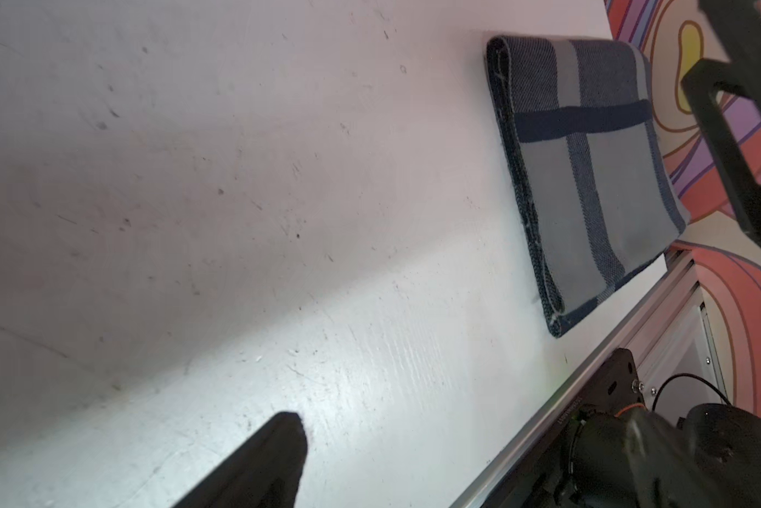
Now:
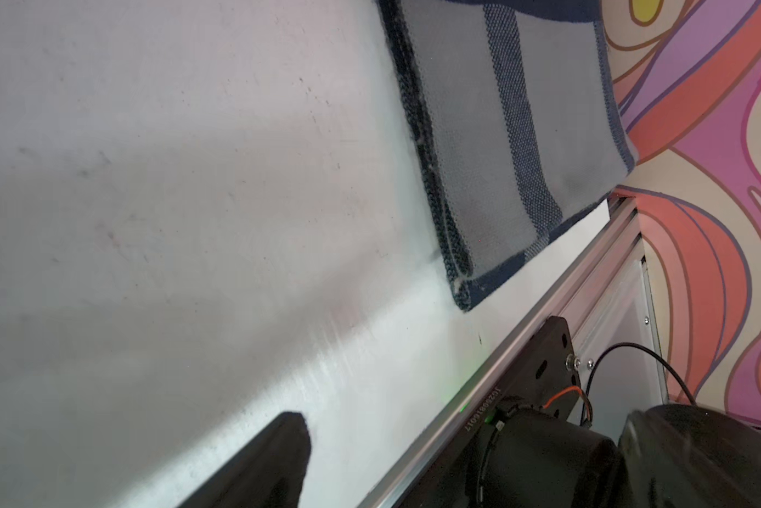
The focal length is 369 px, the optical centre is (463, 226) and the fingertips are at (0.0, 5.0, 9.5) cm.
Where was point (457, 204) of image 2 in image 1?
[553, 265]
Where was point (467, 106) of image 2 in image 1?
[557, 202]
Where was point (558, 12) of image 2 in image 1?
[616, 124]
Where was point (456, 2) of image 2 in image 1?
[550, 139]
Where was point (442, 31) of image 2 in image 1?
[543, 159]
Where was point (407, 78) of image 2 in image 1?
[520, 187]
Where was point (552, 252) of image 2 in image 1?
[617, 297]
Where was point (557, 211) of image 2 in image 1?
[620, 267]
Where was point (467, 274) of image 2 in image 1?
[560, 311]
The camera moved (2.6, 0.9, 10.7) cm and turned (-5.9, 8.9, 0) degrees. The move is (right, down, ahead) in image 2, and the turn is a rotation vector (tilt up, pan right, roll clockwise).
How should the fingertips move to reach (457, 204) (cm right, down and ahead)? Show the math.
Match in image 1: (553, 265)
Lens distortion: small
Without the rotation = (553, 265) rotated by (5.9, -8.9, 0) degrees = (494, 226)
Parallax in x = 494 - 457 = 37 px
Pixels from centre = 494 - 463 = 31 px
Depth = (focal length · move right - pixels from centre · move ahead) / parallax = (369 · 2.6 - 31 · 10.7) / 37 = (959.4 - 331.7) / 37 = 627.7 / 37 = 17.0 cm
Right of the camera = (x - centre x) · depth / focal length = (457 - 463) · 17.0 / 369 = -0.3 cm
Down from the camera = (y - centre y) · depth / focal length = (204 - 226) · 17.0 / 369 = -1.0 cm
Offset = (right, down, depth) - fingertips = (-0.3, -1.0, 17.0) - (0.0, 5.0, 9.5) = (-0.3, -6.0, 7.5) cm
Between the fingers? no
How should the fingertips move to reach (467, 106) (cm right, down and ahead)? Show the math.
Match in image 1: (557, 202)
Lens distortion: small, but non-square pixels can throw off triangulation
Depth ≈ 18.3 cm
Right of the camera ≈ 0.2 cm
Down from the camera ≈ -5.6 cm
Offset = (right, down, depth) - fingertips = (0.2, -5.6, 18.3) - (0.0, 5.0, 9.5) = (0.2, -10.6, 8.8) cm
Between the fingers? no
